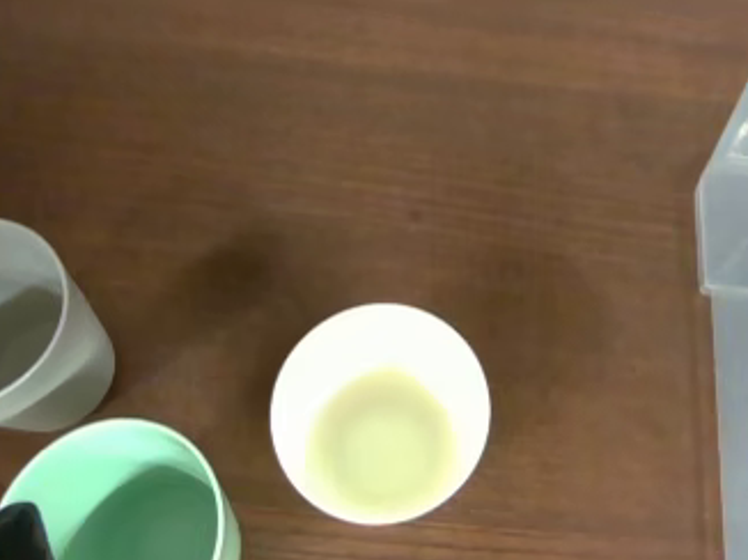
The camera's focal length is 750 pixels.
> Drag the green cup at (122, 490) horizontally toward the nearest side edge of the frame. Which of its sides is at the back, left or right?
right
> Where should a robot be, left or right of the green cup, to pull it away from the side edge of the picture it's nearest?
right
